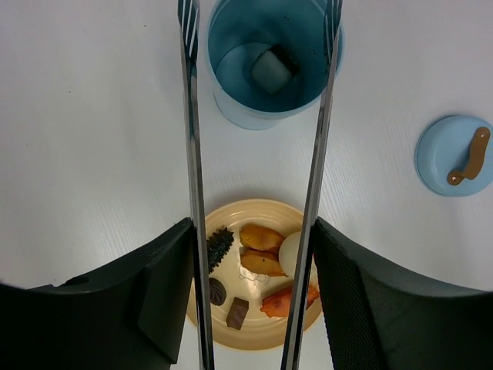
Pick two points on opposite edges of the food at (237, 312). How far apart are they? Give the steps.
Physical size ≈ 3.7 cm
Edge pixels: (232, 327), (242, 300)
Size in pixels = √((242 − 232)² + (327 − 300)²) = 29 px
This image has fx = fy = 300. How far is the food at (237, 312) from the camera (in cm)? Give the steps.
Distance from the camera = focal length × physical size ÷ size in pixels = 300 × 3.7 ÷ 29 = 38.3 cm
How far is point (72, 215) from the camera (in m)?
0.38
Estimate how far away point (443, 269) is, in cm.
41.9
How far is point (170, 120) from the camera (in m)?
0.37
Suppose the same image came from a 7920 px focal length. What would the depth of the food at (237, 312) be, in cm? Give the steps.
Distance from the camera = focal length × physical size ÷ size in pixels = 7920 × 3.7 ÷ 29 = 1010.5 cm
